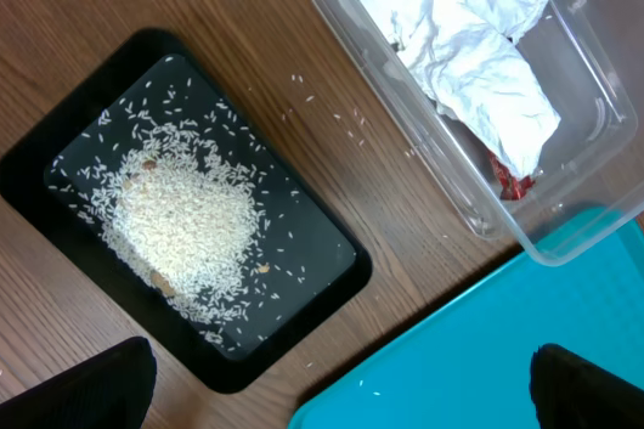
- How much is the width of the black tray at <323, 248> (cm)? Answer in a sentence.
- The black tray at <323, 248> has a width of 18.8 centimeters.
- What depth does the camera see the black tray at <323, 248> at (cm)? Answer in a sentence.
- The black tray at <323, 248> lies at roughly 37.2 centimeters from the camera.
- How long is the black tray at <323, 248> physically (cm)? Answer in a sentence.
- At full length, the black tray at <323, 248> measures close to 28.4 centimeters.
